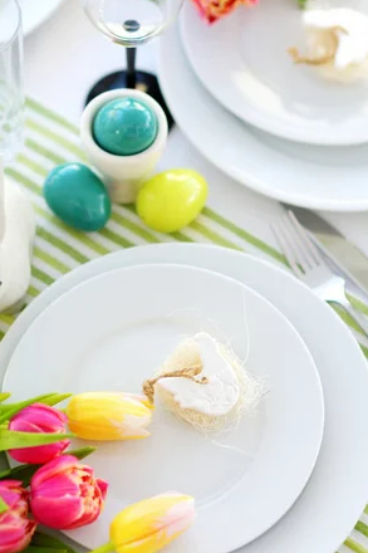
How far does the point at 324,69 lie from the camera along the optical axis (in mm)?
1033

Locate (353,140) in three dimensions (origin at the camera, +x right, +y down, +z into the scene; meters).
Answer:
(0.18, -0.14, 1.00)

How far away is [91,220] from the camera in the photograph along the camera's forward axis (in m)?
0.96

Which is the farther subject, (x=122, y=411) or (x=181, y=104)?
(x=181, y=104)

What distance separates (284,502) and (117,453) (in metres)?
0.15

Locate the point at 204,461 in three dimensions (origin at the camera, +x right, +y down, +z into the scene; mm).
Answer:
(17, 159, 828)

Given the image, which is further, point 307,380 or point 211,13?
point 211,13

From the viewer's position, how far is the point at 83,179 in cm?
97

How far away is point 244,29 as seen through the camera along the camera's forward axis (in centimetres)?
108

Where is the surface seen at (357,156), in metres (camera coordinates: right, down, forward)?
(0.18, -0.13, 1.03)

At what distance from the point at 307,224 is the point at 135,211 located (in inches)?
7.0

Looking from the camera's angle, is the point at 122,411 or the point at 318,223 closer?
the point at 122,411

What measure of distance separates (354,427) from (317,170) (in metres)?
0.29

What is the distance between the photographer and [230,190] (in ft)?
3.37

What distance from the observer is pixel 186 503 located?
30.1 inches

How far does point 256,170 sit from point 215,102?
99 mm

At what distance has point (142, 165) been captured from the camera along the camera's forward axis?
943 mm

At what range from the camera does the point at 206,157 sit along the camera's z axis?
1007 mm

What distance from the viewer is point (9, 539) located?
72 centimetres

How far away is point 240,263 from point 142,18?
10.5 inches

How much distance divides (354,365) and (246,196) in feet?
0.76
